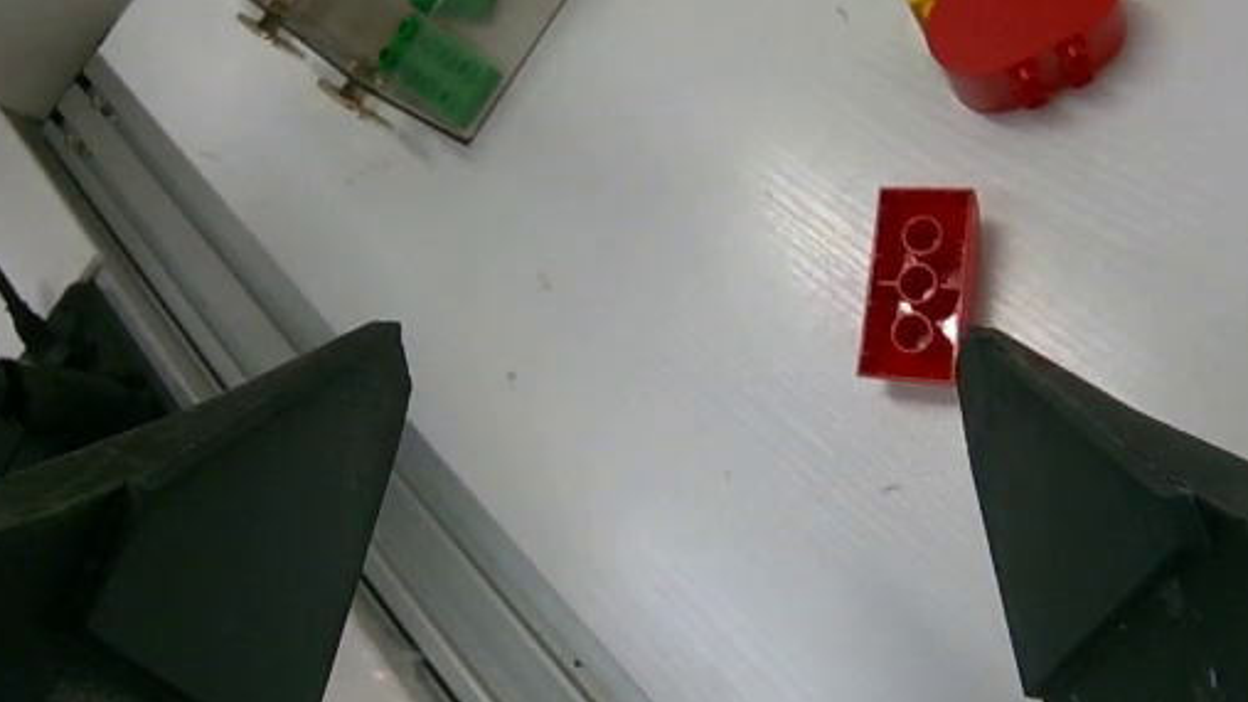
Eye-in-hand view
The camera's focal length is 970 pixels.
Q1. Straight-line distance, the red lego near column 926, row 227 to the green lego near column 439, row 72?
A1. 21.6cm

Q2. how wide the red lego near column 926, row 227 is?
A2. 3.3cm

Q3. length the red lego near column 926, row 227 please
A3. 6.2cm

